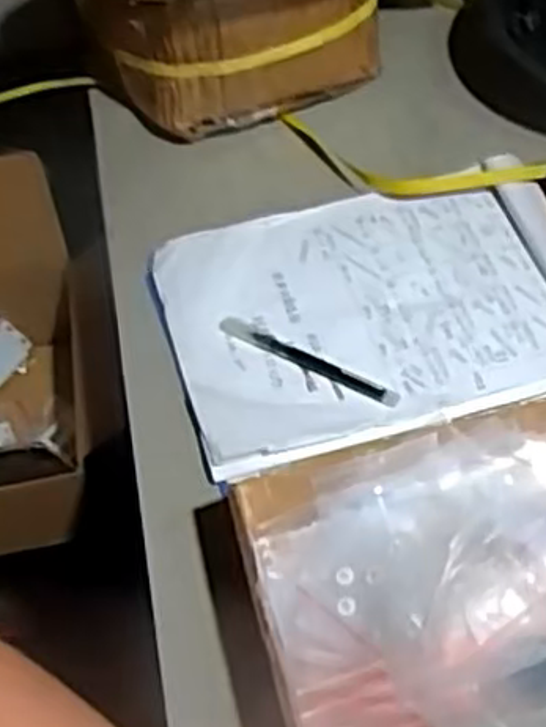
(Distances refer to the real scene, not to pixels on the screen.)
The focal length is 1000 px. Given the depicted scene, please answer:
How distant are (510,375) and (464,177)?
0.584 ft

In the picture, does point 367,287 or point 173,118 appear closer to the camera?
point 367,287

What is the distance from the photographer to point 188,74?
79.1cm

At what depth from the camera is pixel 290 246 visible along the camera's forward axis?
75.8 centimetres

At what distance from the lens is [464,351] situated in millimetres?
684

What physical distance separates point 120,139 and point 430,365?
37.0cm

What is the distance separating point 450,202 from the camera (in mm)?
765

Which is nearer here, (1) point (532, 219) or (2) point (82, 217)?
(1) point (532, 219)

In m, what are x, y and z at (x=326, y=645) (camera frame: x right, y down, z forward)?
(0.031, 0.160, 0.562)

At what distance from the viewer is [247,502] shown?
0.587 m

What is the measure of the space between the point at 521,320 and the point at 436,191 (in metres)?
0.134

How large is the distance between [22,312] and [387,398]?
47.6 cm

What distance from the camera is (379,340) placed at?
69.9cm

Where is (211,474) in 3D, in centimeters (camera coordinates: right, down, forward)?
(-3.9, 7.2, 64.9)

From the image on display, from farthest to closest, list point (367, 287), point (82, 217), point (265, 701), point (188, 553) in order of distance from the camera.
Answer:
point (82, 217) > point (367, 287) > point (188, 553) > point (265, 701)

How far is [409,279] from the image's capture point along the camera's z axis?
72.7 cm

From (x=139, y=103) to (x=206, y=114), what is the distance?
56 mm

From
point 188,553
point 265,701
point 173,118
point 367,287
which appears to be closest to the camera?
point 265,701

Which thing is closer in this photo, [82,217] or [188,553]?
[188,553]

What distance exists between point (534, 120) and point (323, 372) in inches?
12.37

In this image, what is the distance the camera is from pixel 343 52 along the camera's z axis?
0.826 metres

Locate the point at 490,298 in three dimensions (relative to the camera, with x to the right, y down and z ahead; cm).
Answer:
(15.8, -4.7, 71.4)

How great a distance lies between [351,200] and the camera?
77.2 cm
